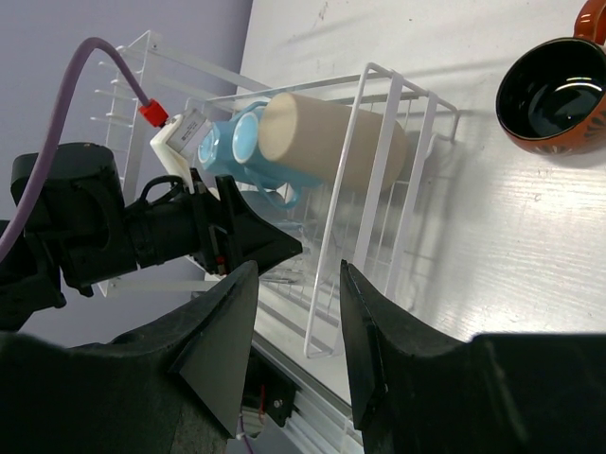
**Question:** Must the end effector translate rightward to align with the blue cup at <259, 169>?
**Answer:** No

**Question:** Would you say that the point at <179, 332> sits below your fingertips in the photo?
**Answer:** Yes

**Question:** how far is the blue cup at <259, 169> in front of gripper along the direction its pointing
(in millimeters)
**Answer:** Approx. 233 millimeters

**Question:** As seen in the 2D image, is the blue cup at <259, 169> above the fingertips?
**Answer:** Yes

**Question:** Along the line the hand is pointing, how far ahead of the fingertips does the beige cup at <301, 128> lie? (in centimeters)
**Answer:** Approx. 17.3 centimeters

